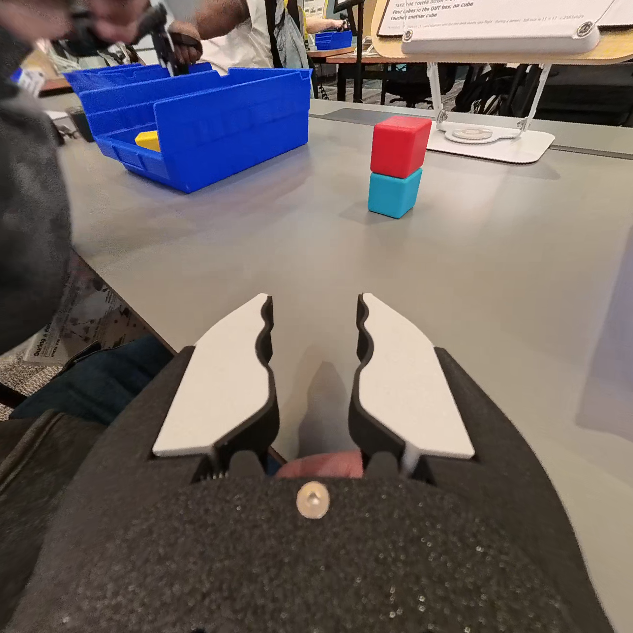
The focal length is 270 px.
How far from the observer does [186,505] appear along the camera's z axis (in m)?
0.048

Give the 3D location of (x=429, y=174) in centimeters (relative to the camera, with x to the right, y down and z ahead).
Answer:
(15.9, -20.0, 37.3)

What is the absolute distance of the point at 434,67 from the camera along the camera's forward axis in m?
0.394

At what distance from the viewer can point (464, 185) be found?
1.124 ft

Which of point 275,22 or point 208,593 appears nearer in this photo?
point 208,593

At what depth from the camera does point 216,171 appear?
0.386 metres

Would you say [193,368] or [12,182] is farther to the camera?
[12,182]

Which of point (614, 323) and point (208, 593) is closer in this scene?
point (208, 593)

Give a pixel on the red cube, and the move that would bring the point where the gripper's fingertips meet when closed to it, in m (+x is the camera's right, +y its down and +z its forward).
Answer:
(399, 145), offset (0.078, -0.150, 0.104)

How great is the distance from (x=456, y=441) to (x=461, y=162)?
0.463m

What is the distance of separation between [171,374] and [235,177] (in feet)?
1.330

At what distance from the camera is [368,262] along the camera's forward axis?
24.5 cm

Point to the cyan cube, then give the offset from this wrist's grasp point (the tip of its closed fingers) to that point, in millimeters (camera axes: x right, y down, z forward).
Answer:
[394,193], offset (82, -119, 136)

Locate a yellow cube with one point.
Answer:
(148,140)

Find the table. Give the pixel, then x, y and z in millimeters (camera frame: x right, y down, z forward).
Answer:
[513, 274], at (166, -36, 223)

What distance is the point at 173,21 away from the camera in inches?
27.87

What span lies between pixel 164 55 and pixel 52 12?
2.382ft

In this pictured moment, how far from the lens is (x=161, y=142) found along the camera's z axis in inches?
12.28

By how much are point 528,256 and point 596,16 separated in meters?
0.269

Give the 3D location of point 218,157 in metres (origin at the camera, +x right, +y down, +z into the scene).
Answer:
(-0.139, -0.226, 0.378)

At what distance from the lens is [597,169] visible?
0.352 meters

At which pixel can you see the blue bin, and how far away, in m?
[212, 130], 0.350 m
